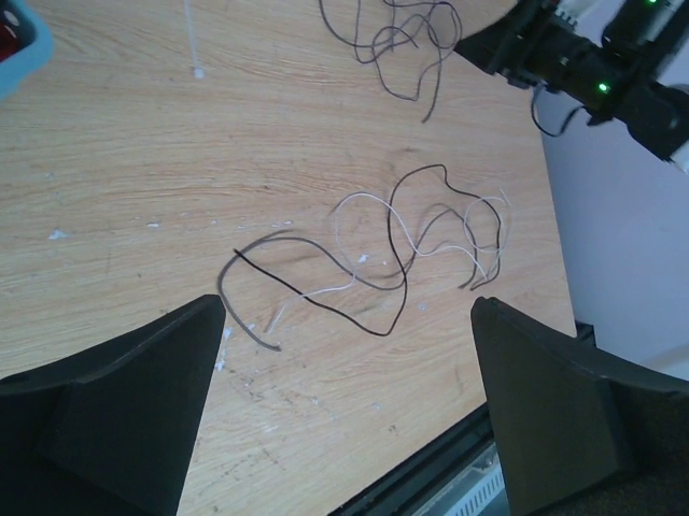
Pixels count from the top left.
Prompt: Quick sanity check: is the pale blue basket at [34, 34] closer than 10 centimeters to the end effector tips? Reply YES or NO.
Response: NO

